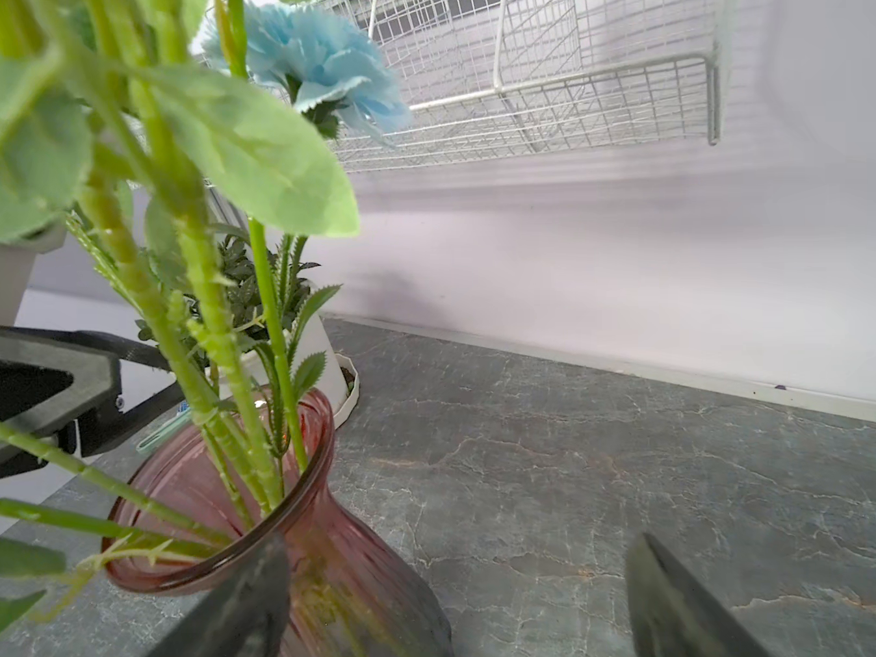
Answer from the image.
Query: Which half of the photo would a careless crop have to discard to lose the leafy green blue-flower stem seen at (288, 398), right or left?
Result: left
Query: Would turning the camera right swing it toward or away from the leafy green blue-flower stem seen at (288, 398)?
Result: away from
